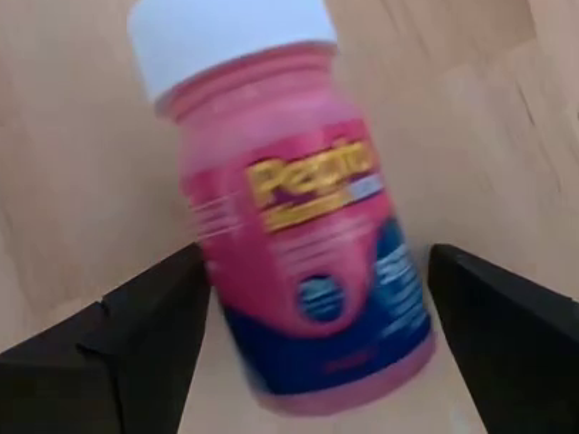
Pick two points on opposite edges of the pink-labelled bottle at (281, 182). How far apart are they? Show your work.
Physical size ≈ 3.3 cm
Endpoints: (192, 213), (373, 151)
Size in pixels = √((373 - 192)² + (213 - 151)²) = 191 px
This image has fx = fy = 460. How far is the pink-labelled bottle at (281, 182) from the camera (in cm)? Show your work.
Distance = focal length · physical size / size in pixels = 460 · 3.3 / 191 = 7.9 cm
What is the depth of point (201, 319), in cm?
9.6
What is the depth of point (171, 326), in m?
0.078
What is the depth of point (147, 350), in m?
0.068
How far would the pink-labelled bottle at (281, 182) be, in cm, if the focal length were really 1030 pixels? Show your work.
Distance = focal length · physical size / size in pixels = 1030 · 3.3 / 191 = 17.8 cm
